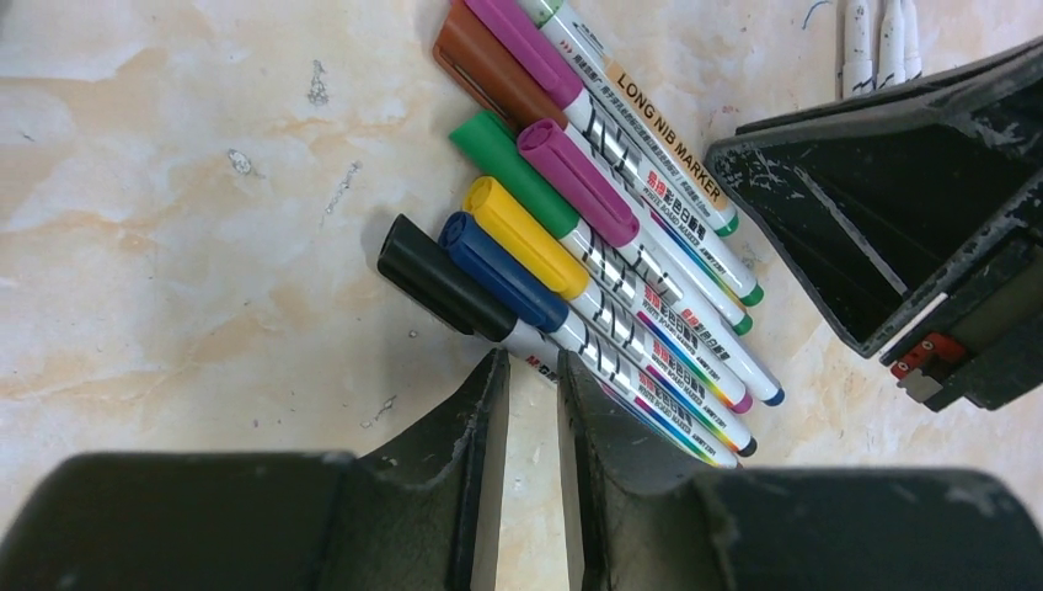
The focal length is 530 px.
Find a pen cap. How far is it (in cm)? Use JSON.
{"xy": [555, 156], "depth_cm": 13.8}
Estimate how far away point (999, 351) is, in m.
0.108
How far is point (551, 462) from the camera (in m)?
0.165
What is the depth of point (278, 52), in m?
0.120
